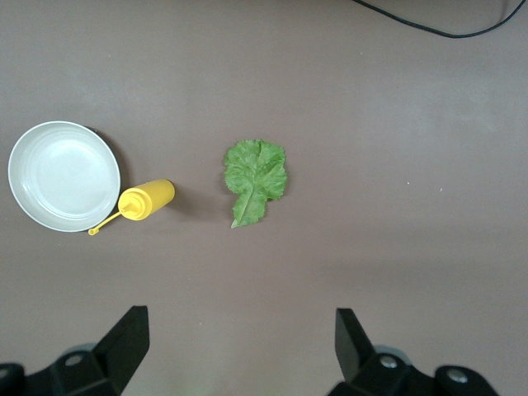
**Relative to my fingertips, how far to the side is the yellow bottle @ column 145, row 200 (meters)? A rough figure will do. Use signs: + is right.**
-0.16

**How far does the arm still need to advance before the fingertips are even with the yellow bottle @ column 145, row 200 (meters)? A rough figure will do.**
0.30

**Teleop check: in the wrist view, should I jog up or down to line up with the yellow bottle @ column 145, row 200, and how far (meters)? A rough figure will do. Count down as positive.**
-0.02

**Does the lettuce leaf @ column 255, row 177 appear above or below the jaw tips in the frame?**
above

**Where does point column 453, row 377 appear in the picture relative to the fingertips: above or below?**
below

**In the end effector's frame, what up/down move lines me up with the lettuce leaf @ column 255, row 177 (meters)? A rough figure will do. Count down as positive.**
-0.05

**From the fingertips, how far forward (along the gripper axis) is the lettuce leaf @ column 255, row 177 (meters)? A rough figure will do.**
0.41

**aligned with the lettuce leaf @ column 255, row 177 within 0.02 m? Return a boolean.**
false

